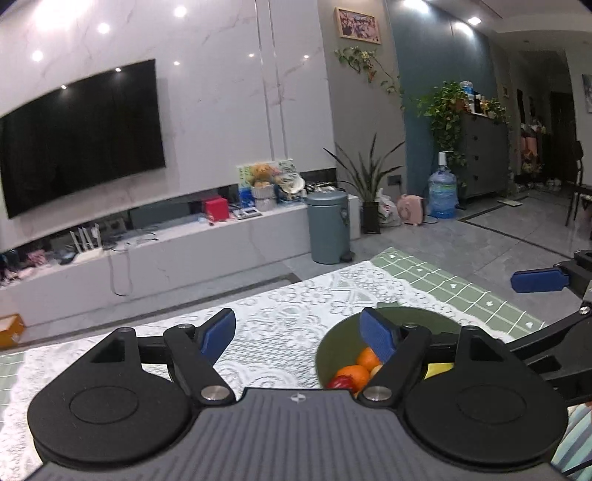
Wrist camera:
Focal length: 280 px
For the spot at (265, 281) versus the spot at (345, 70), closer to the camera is the spot at (265, 281).
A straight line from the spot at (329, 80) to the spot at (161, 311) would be 190cm long.
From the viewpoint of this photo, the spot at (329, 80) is 178cm away.
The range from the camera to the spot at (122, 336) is 8cm.
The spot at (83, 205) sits 133cm from the camera.
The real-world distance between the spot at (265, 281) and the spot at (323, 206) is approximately 52cm.
